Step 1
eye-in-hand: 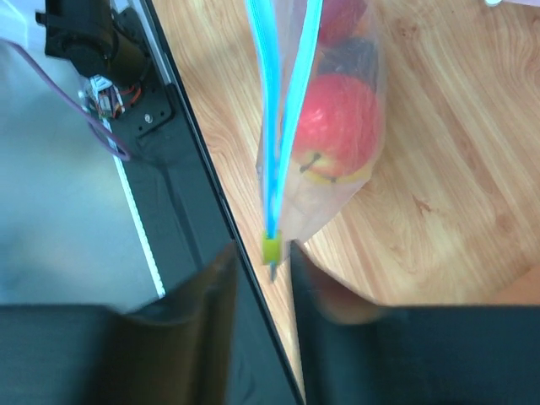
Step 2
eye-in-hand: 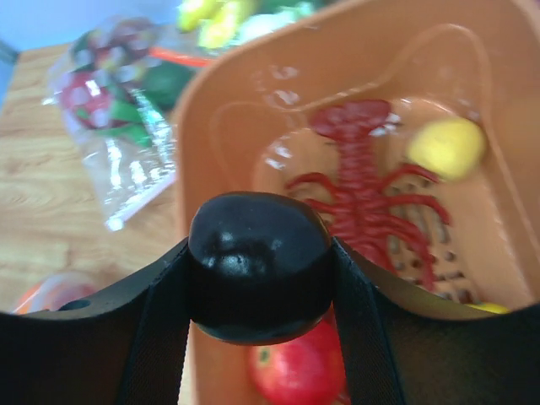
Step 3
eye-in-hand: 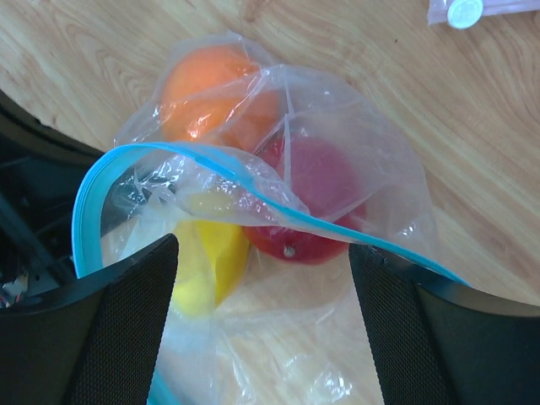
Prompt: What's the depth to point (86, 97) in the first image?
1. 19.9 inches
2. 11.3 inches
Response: 1

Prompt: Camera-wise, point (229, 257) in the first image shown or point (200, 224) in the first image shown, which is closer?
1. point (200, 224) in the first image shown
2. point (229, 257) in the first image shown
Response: 2

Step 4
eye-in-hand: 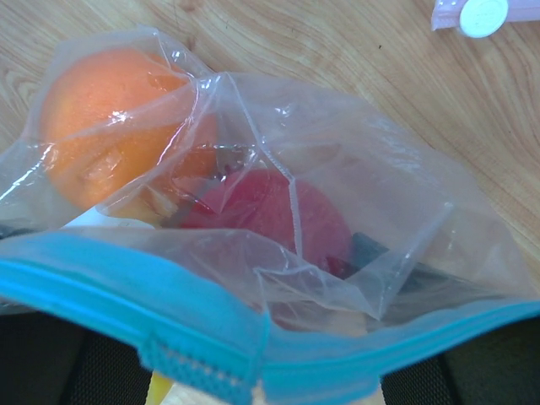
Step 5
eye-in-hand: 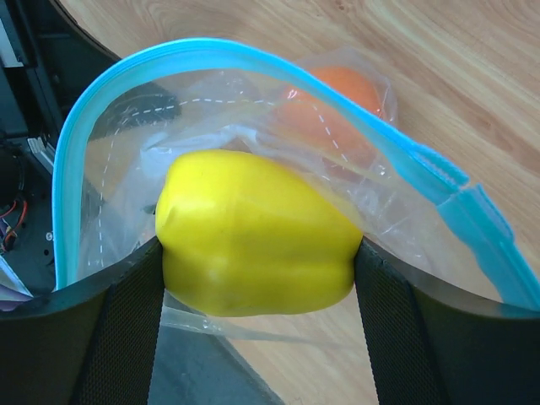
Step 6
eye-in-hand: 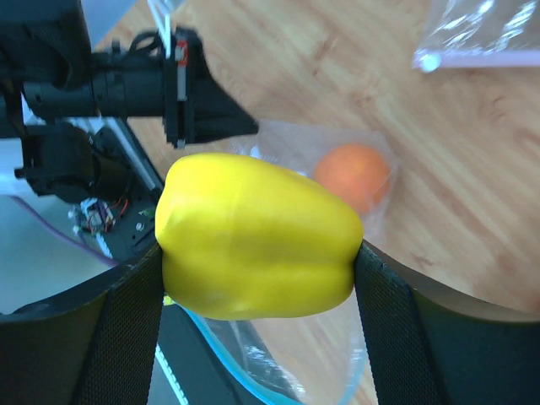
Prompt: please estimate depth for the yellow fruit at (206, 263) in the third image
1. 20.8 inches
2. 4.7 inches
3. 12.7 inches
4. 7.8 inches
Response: 4

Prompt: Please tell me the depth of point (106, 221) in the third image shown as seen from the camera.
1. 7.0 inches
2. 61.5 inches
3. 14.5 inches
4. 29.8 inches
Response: 1

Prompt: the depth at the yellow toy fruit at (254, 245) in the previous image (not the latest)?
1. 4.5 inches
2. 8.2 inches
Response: 1

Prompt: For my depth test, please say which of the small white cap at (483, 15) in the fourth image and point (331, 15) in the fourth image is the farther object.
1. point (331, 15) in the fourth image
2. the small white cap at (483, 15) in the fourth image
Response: 1

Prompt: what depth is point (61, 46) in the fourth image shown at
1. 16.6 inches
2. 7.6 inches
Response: 2

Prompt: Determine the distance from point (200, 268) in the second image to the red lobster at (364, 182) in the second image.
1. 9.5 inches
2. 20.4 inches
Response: 1

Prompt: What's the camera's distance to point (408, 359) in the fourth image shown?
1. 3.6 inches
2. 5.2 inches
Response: 1

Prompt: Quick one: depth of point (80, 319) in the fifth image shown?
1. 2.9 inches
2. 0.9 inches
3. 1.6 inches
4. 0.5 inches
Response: 1

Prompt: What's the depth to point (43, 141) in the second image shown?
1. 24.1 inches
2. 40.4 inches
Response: 1

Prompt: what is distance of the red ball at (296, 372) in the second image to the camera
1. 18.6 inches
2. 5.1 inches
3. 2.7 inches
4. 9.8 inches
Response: 4

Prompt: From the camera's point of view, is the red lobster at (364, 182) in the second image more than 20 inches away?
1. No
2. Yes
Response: 1

